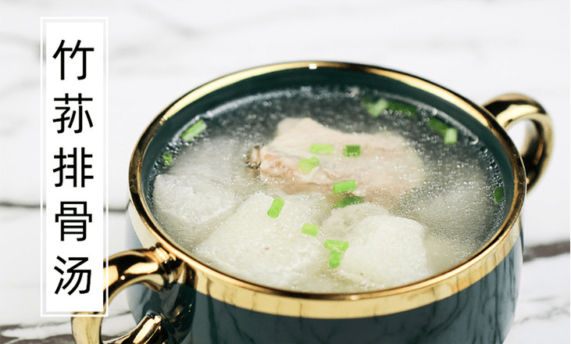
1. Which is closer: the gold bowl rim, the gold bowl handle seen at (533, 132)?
The gold bowl rim.
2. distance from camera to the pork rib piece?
About 40.4 centimetres.
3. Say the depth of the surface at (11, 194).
About 48.5 centimetres.
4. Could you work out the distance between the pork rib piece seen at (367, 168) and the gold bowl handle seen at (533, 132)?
About 7.6 centimetres.
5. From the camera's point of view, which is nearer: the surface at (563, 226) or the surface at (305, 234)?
The surface at (305, 234).
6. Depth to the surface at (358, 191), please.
About 39.2 centimetres.
